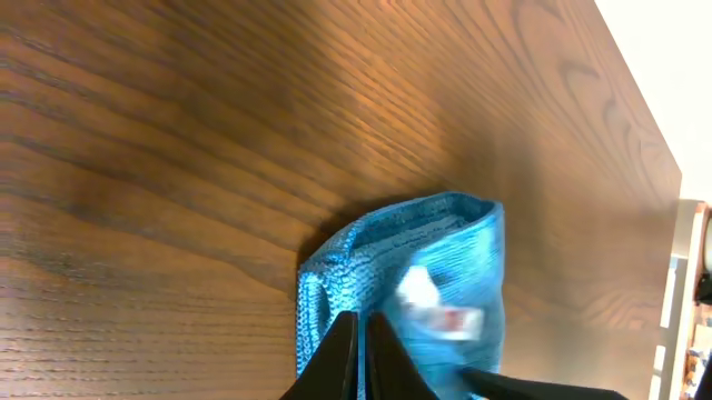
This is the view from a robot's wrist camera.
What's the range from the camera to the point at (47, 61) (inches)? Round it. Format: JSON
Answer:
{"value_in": 4}
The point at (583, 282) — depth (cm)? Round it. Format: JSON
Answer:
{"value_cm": 44}
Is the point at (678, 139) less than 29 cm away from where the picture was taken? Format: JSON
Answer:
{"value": false}
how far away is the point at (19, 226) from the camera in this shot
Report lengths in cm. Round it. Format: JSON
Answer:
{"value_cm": 11}
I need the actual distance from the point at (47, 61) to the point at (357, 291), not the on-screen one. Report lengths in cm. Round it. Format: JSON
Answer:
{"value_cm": 14}
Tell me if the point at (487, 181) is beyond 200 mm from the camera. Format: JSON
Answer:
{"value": true}
